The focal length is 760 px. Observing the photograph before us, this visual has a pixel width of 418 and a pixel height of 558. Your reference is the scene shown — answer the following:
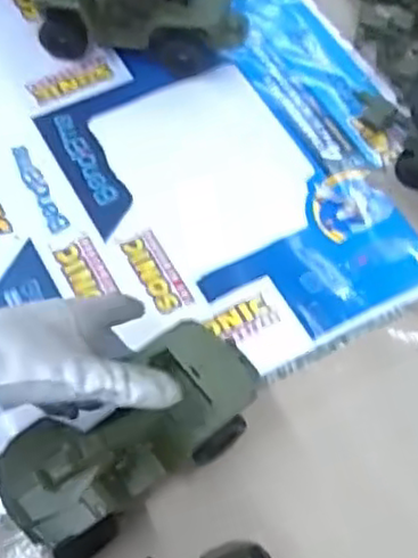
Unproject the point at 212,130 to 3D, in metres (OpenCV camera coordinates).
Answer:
(0.003, -0.131, 0.685)

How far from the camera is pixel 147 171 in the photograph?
66.9 cm

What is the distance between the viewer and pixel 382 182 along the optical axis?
2.190 ft

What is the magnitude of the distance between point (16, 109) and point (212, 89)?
17.9 centimetres

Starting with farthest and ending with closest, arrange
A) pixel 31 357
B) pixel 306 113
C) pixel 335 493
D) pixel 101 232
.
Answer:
pixel 306 113 > pixel 101 232 > pixel 335 493 > pixel 31 357

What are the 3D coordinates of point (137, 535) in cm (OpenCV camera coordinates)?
(-5.2, 18.3, 52.9)

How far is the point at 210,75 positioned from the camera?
2.352 ft

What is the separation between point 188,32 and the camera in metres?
0.697

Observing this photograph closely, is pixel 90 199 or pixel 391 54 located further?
pixel 391 54

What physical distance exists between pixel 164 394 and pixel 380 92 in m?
0.385

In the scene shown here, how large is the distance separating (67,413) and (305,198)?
27.6 cm

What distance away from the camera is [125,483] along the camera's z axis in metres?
0.505

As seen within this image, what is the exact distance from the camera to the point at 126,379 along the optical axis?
0.439 meters

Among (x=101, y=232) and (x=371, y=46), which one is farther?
(x=371, y=46)

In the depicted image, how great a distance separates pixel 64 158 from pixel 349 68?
0.937 ft

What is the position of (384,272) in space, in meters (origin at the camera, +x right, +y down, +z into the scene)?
(0.145, -0.005, 0.623)

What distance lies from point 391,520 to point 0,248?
0.380 meters

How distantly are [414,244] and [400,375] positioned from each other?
0.125 m

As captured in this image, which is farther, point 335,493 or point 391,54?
point 391,54

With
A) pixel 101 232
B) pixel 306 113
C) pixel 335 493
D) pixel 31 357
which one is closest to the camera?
pixel 31 357

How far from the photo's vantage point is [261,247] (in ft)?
2.096

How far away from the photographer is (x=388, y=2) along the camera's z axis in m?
0.758

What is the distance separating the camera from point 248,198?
0.656 m
